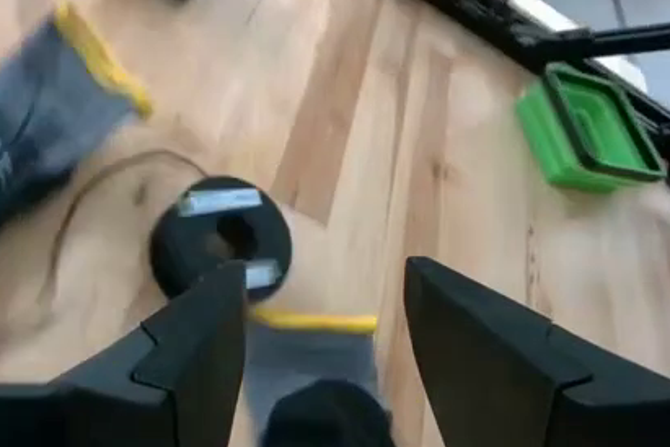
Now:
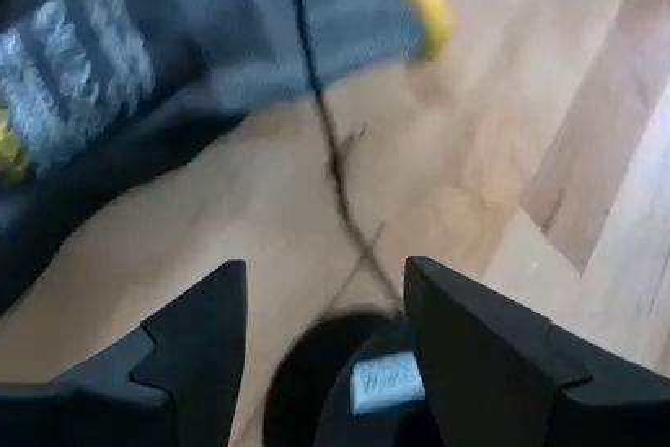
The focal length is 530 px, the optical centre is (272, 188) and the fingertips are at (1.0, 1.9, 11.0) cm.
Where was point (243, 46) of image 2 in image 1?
[54, 135]
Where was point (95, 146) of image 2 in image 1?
out of view
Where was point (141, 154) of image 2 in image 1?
[11, 203]
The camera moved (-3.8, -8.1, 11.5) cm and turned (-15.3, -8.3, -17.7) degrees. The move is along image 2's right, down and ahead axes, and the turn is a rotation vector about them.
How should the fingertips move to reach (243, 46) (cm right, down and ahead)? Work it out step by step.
Match in image 1: (54, 135)
Lens distortion: small
With the camera's turn undone = (54, 135) rotated by (15.3, 8.3, 17.7) degrees = (174, -64)
Parallax in y = -64 − 46 = -110 px
Pixels from centre = -64 − 188 = -252 px
Depth = (focal length × move down − pixels from centre × move ahead) / parallax = (530 × (-8.1) − (-252) × 11.5) / (-110) = (-4293 − (-2898)) / (-110) = -1395 / (-110) = 12.7 cm
Right of the camera = (x − centre x) × depth / focal length = (243 − 272) × 12.7 / 530 = -0.7 cm
Down from the camera = (y − centre y) × depth / focal length = (46 − 188) × 12.7 / 530 = -3.4 cm
From the fingertips = (right, down, depth) − fingertips = (-0.7, -3.4, 12.7) − (1.0, 1.9, 11.0) = (-1.7, -5.3, 1.7) cm
Between the fingers? no
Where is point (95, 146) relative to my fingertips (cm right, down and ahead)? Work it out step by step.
Match in image 1: out of view, so can't triangulate
Depth ≈ 12.2 cm
Right of the camera = (x − centre x) × depth / focal length = (95 − 272) × 12.2 / 530 = -4.1 cm
Down from the camera = (y − centre y) × depth / focal length = (146 − 188) × 12.2 / 530 = -1.0 cm
From the fingertips = (right, down, depth) − fingertips = (-4.1, -1.0, 12.2) − (1.0, 1.9, 11.0) = (-5.1, -2.9, 1.2) cm
Between the fingers? no
